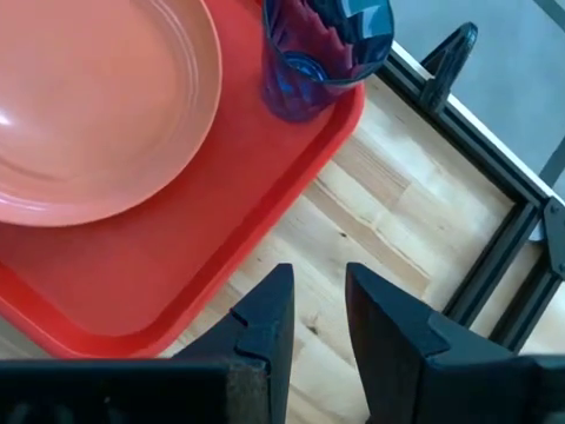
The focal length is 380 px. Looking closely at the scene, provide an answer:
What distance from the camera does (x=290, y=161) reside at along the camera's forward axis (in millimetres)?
351

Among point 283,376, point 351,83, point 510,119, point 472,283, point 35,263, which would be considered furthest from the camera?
point 510,119

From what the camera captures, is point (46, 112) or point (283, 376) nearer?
point (283, 376)

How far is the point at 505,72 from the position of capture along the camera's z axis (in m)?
1.424

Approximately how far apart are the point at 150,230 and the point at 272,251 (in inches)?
4.20

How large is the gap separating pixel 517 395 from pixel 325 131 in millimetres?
329

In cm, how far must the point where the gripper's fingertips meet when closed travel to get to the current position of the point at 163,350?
23.4

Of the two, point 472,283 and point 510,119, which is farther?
point 510,119

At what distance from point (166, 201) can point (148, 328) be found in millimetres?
105

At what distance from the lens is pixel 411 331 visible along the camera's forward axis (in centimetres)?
6.6

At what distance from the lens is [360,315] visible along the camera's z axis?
0.089 meters

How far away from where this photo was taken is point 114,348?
0.302 metres

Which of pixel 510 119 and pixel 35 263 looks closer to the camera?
pixel 35 263

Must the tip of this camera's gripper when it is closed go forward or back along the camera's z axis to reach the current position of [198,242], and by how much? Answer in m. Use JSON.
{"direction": "forward", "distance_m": 0.220}

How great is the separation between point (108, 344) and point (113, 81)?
0.717 feet

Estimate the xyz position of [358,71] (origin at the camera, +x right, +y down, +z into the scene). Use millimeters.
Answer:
(54, -101, 272)

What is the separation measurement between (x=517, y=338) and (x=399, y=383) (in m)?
0.361

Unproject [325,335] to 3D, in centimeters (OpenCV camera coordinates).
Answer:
(3.9, 11.1, 34.3)

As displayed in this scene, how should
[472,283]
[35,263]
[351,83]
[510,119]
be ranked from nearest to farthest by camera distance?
[351,83]
[35,263]
[472,283]
[510,119]

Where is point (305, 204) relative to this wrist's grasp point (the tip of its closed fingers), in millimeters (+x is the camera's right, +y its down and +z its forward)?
(9, -26, 243)

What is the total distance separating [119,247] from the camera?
31.8 cm

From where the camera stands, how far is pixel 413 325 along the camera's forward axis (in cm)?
6.8

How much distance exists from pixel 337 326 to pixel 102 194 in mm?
231

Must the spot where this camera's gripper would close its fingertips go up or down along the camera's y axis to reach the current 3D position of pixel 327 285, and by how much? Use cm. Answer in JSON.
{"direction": "down", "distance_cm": 4.8}

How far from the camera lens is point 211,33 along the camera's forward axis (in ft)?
1.031

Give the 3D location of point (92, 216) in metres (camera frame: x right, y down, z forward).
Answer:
(-0.142, 0.003, 0.286)

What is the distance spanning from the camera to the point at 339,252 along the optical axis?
1.158 ft
